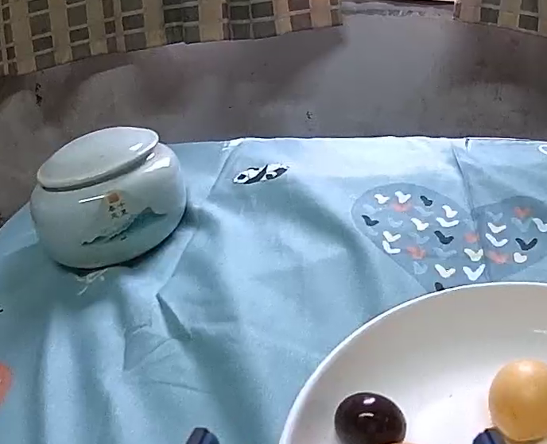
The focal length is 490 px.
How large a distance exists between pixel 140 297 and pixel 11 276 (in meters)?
0.15

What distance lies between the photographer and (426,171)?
1.450 ft

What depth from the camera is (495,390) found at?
0.20 metres

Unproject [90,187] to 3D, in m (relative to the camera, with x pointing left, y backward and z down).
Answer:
(0.141, -0.358, -0.030)

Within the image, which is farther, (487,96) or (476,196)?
(487,96)

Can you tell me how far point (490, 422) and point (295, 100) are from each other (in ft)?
2.86

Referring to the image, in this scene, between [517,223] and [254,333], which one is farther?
[517,223]

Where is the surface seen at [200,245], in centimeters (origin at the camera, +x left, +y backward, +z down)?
(5.7, -38.3, 1.7)

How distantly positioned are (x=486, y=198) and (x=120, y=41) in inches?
29.41

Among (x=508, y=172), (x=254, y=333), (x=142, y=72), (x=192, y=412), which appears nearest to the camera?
(x=192, y=412)

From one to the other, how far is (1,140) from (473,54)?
1127 mm

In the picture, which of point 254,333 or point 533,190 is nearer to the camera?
point 254,333

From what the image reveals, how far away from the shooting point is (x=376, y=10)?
886 millimetres

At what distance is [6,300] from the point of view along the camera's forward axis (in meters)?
0.36

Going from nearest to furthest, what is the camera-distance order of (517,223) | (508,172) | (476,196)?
1. (517,223)
2. (476,196)
3. (508,172)

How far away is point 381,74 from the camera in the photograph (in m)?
0.95

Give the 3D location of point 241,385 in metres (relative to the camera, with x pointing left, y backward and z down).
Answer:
(0.019, -0.251, 0.087)

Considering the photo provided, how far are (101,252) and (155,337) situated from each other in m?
0.11

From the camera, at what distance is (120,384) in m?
0.26

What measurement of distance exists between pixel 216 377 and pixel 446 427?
0.417 ft

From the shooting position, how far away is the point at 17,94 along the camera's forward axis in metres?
1.07

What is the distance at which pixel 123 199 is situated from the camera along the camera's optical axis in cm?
35.9

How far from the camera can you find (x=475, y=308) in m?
0.26
